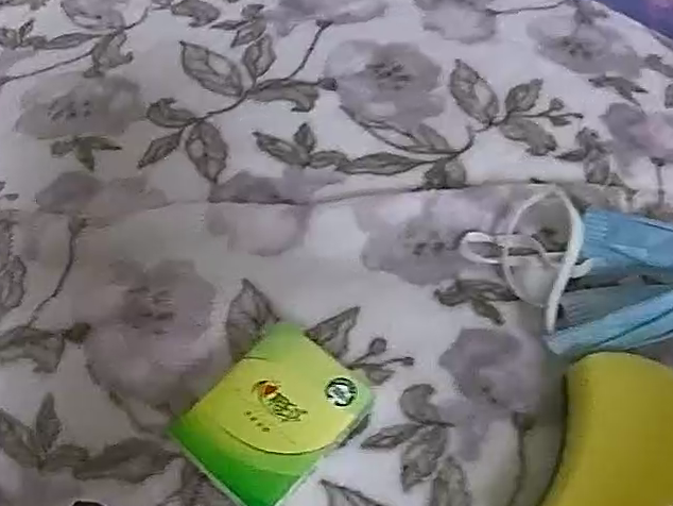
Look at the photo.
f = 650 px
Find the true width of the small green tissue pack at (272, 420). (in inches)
Best guess: 2.5 in.

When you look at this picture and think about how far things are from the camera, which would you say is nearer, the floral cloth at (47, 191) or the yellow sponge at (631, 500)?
the yellow sponge

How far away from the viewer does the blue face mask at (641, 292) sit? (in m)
It's about 0.249 m away.

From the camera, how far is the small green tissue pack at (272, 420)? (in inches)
It's about 9.0 in away.

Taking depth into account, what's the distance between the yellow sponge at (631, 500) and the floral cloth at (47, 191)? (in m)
Approximately 0.293 m.

